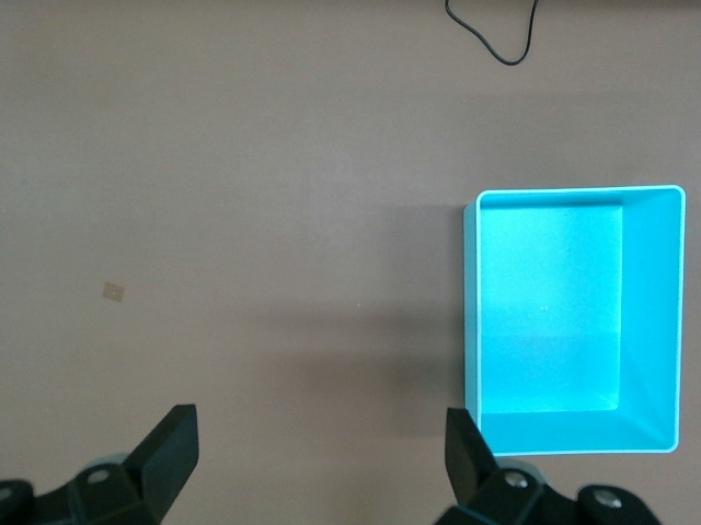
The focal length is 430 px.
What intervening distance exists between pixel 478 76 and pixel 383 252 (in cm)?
27.3

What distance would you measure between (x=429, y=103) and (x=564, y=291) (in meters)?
0.323

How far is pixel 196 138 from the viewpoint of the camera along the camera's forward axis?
23.23 inches

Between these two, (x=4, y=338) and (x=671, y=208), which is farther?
(x=4, y=338)

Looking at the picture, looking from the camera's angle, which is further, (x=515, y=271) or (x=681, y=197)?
(x=515, y=271)

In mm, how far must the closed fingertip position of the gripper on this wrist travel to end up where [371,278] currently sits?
439

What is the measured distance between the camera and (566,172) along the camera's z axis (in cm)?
58.3

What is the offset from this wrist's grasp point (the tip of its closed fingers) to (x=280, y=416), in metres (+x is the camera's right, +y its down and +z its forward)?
(-0.095, 0.162, 0.453)

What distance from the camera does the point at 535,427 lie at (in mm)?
567

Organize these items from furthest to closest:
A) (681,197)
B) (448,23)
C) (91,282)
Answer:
(91,282) → (448,23) → (681,197)

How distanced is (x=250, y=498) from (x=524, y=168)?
621 mm

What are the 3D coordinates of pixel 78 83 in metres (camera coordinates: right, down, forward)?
(-0.385, -0.253, 0.588)

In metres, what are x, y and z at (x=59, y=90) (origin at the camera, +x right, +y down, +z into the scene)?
(-0.412, -0.245, 0.589)

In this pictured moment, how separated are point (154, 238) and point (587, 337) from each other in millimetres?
631

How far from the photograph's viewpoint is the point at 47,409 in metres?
0.624

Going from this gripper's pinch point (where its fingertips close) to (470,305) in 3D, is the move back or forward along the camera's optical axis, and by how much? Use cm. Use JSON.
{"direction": "forward", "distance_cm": 38.4}

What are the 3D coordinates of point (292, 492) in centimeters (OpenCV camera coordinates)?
(-8.9, 34.0, 62.6)

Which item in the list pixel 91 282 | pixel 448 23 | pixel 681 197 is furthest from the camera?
pixel 91 282

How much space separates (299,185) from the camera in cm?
59.2

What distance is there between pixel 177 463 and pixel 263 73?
0.558 meters

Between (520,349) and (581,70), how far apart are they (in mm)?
394

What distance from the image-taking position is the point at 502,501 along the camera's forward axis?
0.097 m

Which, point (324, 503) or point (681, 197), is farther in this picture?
point (324, 503)

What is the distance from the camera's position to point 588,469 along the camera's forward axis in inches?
24.10

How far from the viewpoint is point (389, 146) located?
23.05 inches

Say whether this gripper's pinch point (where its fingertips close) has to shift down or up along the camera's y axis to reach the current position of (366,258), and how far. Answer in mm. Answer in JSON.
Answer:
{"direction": "up", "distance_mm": 68}

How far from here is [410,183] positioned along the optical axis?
0.589m
